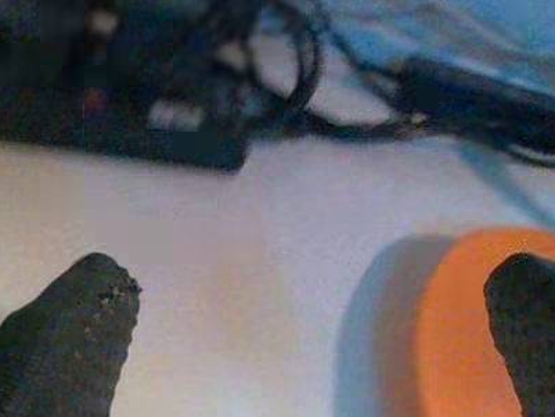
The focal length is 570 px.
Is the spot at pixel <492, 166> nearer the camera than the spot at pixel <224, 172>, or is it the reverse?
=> spot at pixel <224, 172>
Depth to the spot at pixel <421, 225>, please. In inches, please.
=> 11.8
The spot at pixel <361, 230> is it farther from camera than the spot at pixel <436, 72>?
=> no
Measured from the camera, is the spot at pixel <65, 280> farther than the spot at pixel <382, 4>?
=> no
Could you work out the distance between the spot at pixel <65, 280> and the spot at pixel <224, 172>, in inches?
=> 8.1
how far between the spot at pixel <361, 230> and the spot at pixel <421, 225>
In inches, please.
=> 1.6
